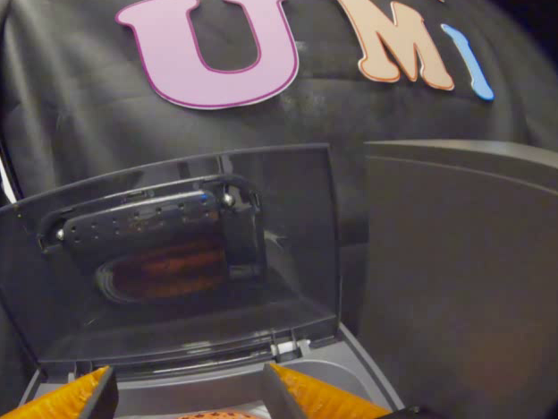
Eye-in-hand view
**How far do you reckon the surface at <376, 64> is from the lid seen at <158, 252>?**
It comes to 54.5 centimeters.

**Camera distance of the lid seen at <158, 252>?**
Estimated at 23.3 centimeters.

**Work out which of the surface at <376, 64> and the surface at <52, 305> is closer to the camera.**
The surface at <52, 305> is nearer.

